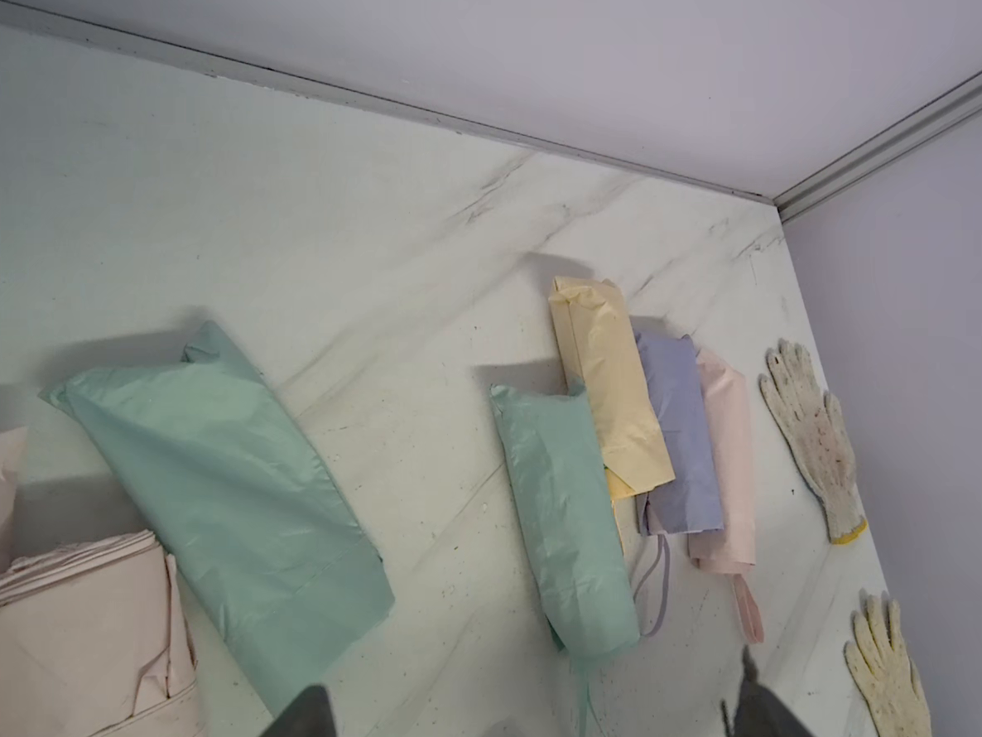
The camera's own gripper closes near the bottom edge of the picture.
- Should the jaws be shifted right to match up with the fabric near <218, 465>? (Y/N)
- N
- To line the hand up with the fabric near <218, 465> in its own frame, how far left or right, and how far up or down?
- left by 6.6 in and down by 2.7 in
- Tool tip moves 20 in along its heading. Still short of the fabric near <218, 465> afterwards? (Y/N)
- N
